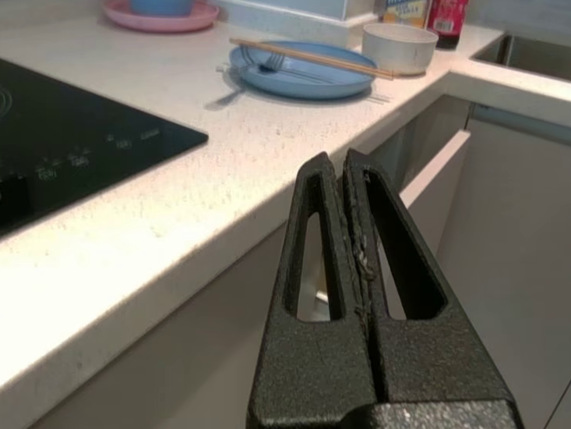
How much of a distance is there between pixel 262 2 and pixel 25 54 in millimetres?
421

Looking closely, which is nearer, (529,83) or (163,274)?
(163,274)

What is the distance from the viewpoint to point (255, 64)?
686mm

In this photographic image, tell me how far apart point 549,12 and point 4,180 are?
1.238 meters

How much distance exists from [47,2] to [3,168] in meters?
0.538

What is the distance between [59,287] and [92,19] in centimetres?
71.1

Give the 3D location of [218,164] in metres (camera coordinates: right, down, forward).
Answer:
(-0.060, -0.043, 0.446)

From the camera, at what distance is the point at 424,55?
730 mm

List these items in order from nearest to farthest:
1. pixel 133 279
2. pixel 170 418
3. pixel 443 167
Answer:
pixel 133 279, pixel 170 418, pixel 443 167

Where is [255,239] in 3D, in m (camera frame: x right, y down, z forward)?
(-0.024, 0.020, 0.400)

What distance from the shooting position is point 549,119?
0.752 m

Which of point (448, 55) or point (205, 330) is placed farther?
point (448, 55)

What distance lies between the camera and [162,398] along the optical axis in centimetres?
42.4

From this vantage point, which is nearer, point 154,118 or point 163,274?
point 163,274

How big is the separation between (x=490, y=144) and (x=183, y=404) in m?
0.637

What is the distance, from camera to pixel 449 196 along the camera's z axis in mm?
797

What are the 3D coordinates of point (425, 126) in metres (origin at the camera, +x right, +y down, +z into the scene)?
(0.239, -0.151, 0.865)

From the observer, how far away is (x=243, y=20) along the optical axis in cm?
92.3

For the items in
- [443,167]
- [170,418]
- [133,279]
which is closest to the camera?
[133,279]

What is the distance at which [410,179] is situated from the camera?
2.972 ft

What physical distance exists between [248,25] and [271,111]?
417 mm

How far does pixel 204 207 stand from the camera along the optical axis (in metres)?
0.379

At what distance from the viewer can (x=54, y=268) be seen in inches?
11.91
